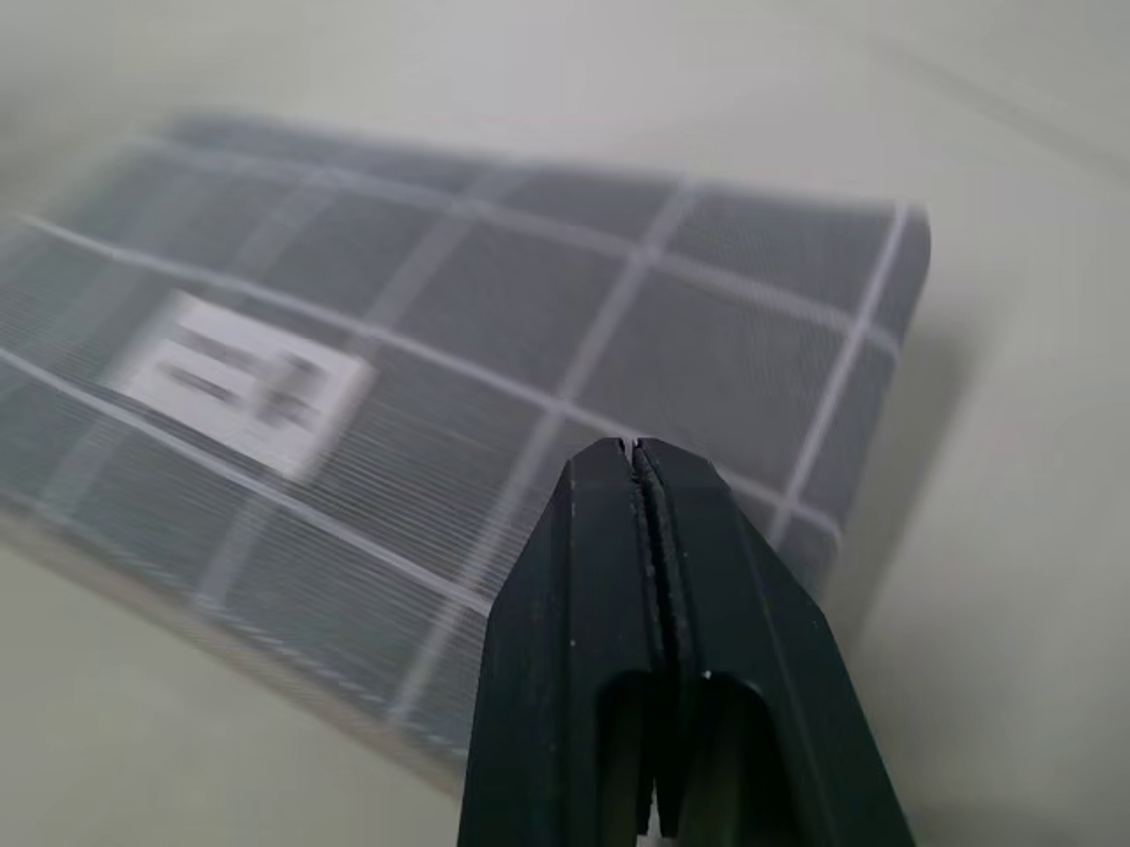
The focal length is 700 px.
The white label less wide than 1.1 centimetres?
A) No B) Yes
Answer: A)
